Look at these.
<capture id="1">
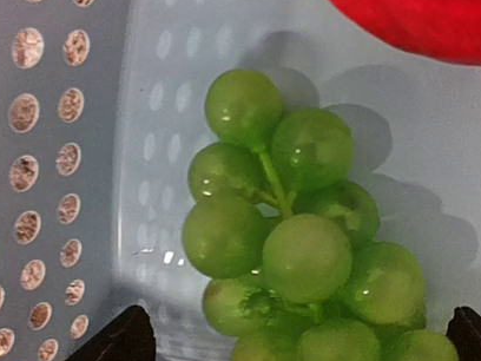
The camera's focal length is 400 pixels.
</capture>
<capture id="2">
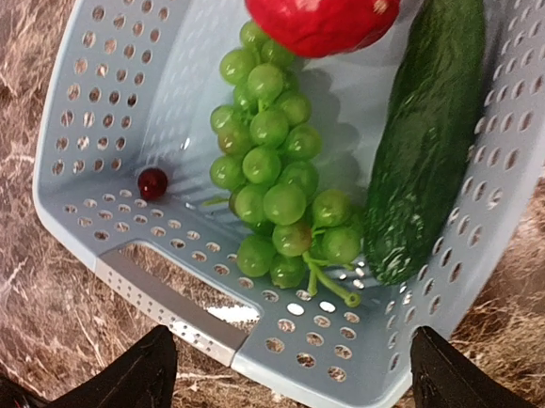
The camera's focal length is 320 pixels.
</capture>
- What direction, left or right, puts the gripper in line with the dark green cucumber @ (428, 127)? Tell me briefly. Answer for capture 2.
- To reach the dark green cucumber @ (428, 127), the hand has to go right.
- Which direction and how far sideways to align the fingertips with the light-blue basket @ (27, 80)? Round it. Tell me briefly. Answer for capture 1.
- The TCP must translate sideways to align with the light-blue basket @ (27, 80), by 6 centimetres left.
